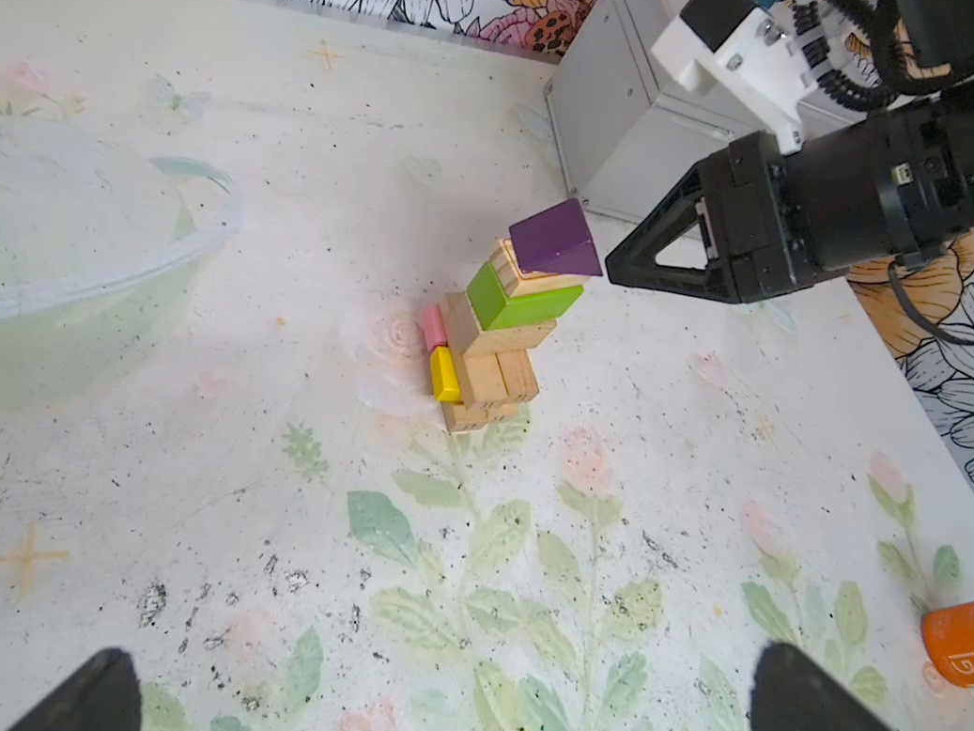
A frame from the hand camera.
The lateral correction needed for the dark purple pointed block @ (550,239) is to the right.
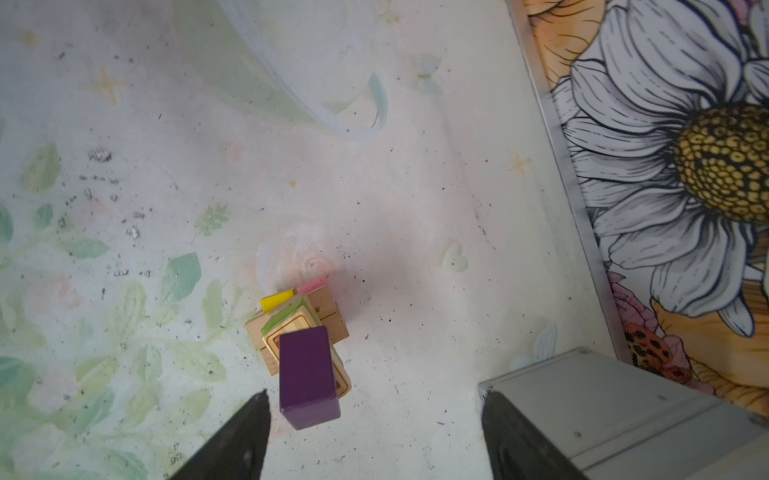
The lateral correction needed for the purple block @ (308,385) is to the left.
